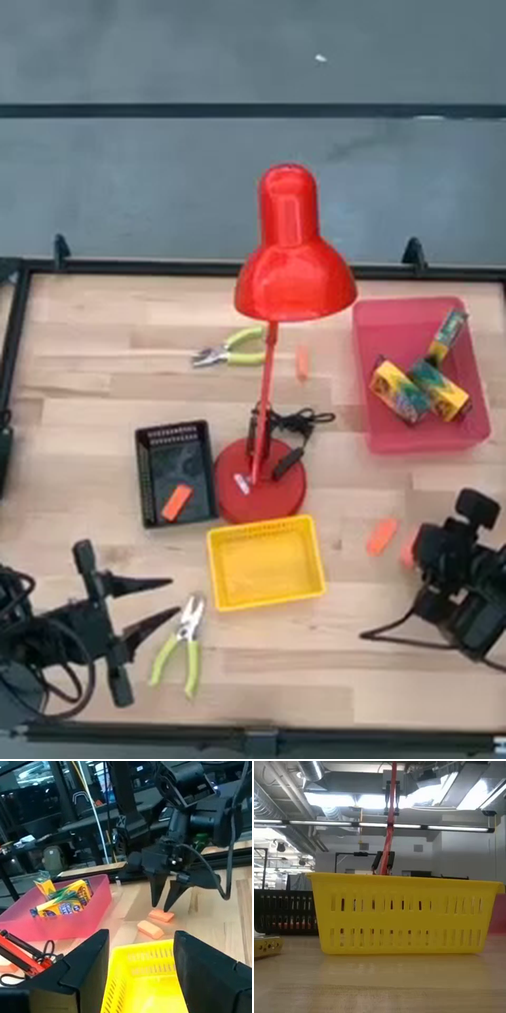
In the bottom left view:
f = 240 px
Input: How much lateral travel brings the tool tip in line with the yellow tray seen at (143, 984)? I need it in cm. A rough figure will do. Say it as you would aloud.
Output: Right three centimetres.
Input: Up or down in the image to point at the yellow tray seen at (143, 984)?
Output: Down.
Input: what's the forward distance to the yellow tray seen at (143, 984) from the fingertips along the approach axis
I need it in cm. A rough figure will do. Say it as you would aloud.
Output: Twenty centimetres.
